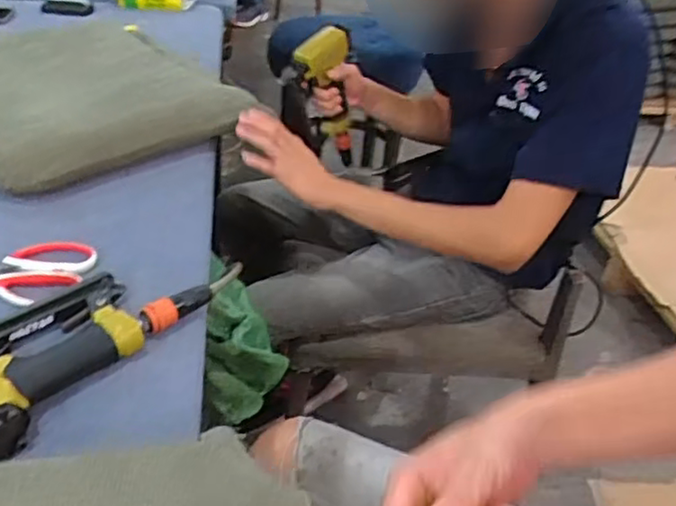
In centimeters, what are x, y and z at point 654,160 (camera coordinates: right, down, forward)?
(114.4, -34.1, 257.4)

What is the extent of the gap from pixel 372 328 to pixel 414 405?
22.30 inches

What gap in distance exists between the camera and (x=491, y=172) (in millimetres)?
1077

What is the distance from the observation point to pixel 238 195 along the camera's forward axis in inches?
49.90

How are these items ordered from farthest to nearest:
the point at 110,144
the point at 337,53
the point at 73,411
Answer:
the point at 337,53
the point at 110,144
the point at 73,411

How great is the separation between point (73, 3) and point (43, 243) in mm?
874

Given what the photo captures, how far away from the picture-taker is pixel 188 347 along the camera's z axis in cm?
61.0

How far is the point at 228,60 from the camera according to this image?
2.672 metres

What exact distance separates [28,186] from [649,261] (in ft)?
5.063

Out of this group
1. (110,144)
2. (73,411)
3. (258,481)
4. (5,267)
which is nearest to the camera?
(258,481)

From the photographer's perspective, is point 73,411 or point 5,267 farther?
point 5,267

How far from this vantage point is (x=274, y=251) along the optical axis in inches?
52.78

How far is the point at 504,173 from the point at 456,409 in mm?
725

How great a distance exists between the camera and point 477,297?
110.4 centimetres

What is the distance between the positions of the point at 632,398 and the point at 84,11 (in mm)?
1304

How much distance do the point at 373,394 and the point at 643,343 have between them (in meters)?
0.766

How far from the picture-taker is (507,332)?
44.02 inches

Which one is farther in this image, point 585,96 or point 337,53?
point 337,53

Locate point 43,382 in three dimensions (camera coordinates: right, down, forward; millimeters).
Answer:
(-242, 107, 522)

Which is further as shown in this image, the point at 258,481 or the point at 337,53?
the point at 337,53

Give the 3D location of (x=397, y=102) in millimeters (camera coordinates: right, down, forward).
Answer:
(97, -257, 1140)

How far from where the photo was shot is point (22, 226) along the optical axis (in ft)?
2.345

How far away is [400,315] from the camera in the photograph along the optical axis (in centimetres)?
107.8
